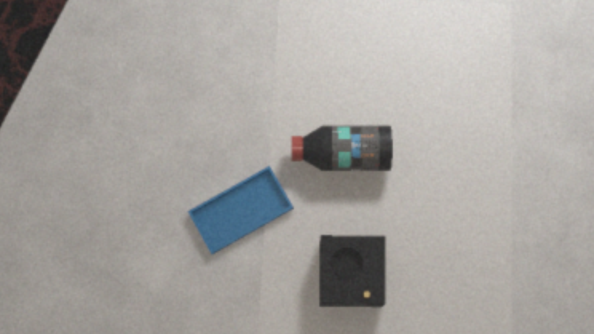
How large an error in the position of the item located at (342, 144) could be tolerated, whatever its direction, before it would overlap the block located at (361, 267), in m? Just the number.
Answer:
0.080
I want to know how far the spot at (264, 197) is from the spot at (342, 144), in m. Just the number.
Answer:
0.116
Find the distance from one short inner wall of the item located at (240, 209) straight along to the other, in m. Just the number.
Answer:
0.104
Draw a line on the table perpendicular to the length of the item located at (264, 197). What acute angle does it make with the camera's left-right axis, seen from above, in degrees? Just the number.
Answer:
61
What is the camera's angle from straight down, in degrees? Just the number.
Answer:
12
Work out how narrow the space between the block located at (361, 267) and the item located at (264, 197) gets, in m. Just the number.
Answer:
0.050
